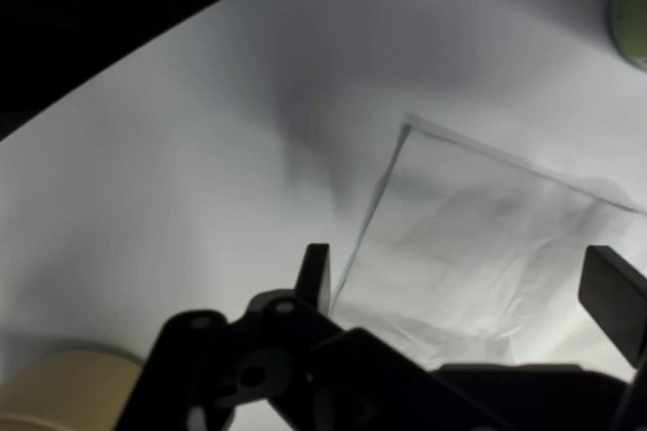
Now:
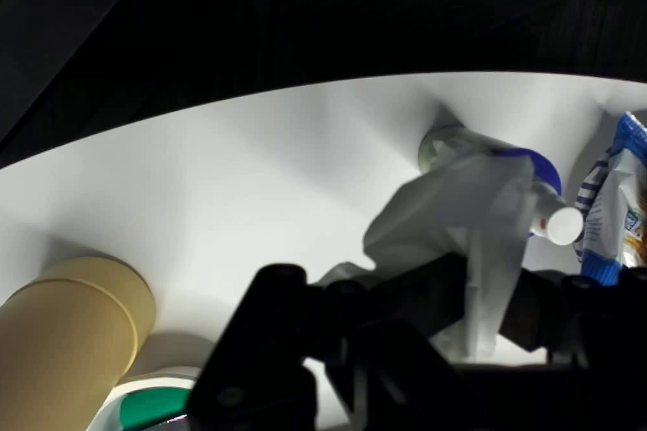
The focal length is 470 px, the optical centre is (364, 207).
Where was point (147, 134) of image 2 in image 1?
[98, 113]
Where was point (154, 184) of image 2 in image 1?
[136, 203]
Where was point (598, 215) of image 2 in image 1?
out of view
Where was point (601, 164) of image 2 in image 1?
out of view
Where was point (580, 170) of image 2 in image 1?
out of view
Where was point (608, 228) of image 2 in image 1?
out of view
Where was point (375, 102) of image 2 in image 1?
out of view
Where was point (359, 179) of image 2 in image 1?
[514, 108]
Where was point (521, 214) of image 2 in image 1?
moved
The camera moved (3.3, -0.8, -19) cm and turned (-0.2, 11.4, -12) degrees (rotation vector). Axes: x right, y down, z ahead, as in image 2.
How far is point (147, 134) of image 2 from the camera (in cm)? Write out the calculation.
Match in image 1: (98, 113)
Lens distortion: small
Corrected for the turn = (98, 113) rotated by (0.2, -11.4, 12) degrees = (-11, 26)
Parallax in x = -11 - 147 = -158 px
Pixels from centre = -11 - 364 = -375 px
Depth = (focal length × move right - pixels from centre × move ahead) / parallax = (470 × 3.3 - (-375) × (-19)) / (-158) = (1551 - 7125) / (-158) = -5574 / (-158) = 35.3 cm
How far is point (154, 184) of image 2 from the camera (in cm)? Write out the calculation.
Match in image 1: (136, 203)
Lens distortion: small
Corrected for the turn = (136, 203) rotated by (0.2, -11.4, 12) degrees = (14, 137)
Parallax in x = 14 - 154 = -140 px
Pixels from centre = 14 - 364 = -350 px
Depth = (focal length × move right - pixels from centre × move ahead) / parallax = (470 × 3.3 - (-350) × (-19)) / (-140) = (1551 - 6650) / (-140) = -5099 / (-140) = 36.4 cm
